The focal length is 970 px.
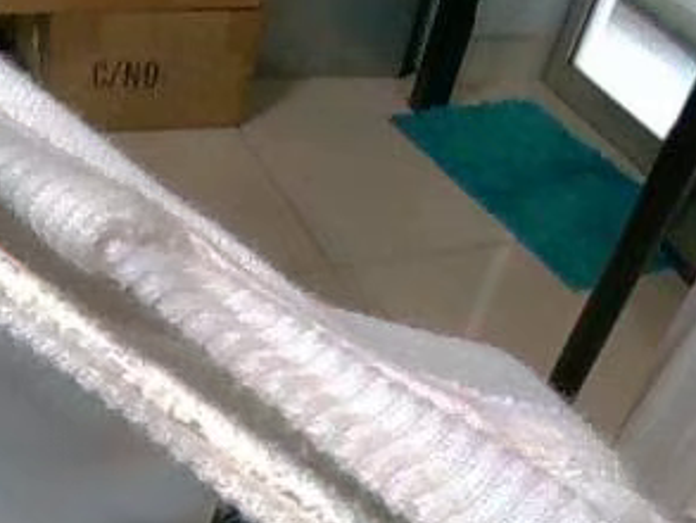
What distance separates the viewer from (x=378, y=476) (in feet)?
0.209

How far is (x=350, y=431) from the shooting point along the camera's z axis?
0.064m

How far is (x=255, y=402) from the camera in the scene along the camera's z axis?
0.065m

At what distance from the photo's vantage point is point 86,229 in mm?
66

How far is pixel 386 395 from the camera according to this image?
6.6cm

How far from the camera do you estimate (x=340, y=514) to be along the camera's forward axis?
6.3 cm

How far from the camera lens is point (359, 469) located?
0.210 feet
